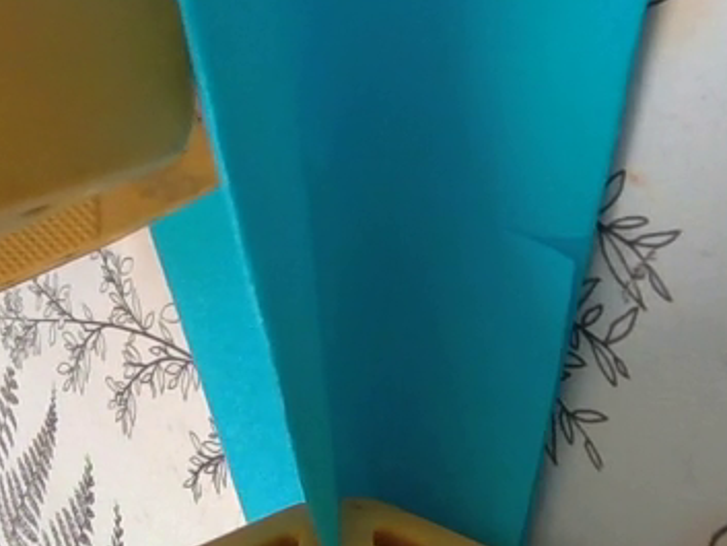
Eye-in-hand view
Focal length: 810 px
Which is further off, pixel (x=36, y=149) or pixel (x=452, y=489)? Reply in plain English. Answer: Pixel (x=452, y=489) is more distant.
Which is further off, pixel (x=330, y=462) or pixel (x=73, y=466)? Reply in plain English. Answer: Pixel (x=73, y=466) is more distant.
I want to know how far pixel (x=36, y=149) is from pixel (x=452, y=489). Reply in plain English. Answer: Somewhere around 2.1 inches.
